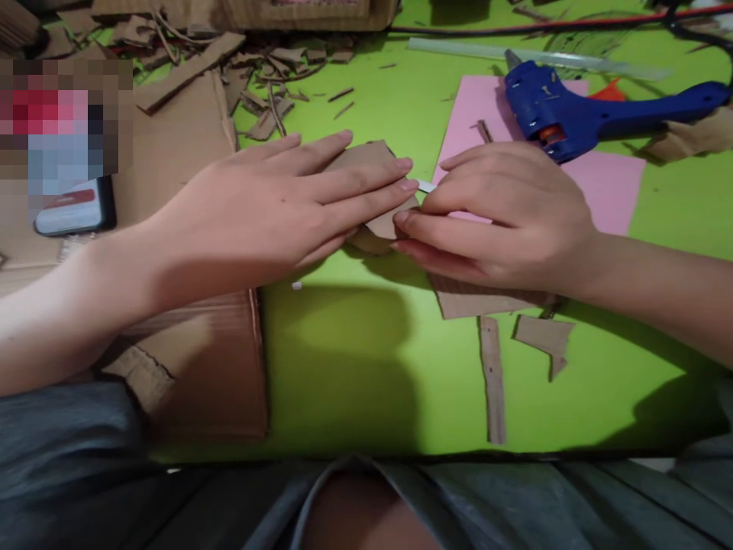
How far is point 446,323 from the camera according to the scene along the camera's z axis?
0.686 ft

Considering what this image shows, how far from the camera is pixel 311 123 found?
21.2 cm

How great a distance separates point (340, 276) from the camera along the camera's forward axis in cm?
20.8

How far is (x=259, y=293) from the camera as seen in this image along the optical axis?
199 millimetres

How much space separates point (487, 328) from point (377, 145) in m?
0.193

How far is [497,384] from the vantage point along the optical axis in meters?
0.205

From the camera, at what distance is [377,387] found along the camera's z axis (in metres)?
0.201

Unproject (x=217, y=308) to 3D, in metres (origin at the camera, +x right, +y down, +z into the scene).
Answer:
(-0.131, 0.040, 0.191)

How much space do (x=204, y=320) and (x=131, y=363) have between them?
0.281 feet

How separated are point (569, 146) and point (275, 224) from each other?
0.230 meters

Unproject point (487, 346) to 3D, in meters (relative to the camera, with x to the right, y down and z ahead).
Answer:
(0.090, 0.073, 0.205)

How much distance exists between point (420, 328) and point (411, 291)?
4.0 centimetres

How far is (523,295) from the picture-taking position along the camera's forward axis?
210mm

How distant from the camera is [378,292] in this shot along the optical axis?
208mm

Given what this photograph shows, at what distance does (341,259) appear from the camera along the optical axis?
0.686ft

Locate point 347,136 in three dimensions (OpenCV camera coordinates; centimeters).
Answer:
(-1.3, -11.3, 14.5)

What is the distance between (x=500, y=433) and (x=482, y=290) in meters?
0.141
